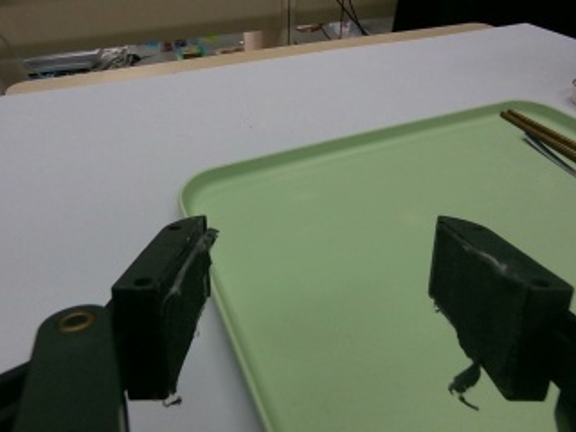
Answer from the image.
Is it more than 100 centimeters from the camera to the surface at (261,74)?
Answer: no
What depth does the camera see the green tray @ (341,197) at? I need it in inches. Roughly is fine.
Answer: 12
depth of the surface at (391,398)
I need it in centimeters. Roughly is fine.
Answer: 19
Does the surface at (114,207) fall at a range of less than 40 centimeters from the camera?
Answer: yes
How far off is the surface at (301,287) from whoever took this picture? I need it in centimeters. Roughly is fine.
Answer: 23
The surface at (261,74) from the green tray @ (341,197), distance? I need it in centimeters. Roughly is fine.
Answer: 25
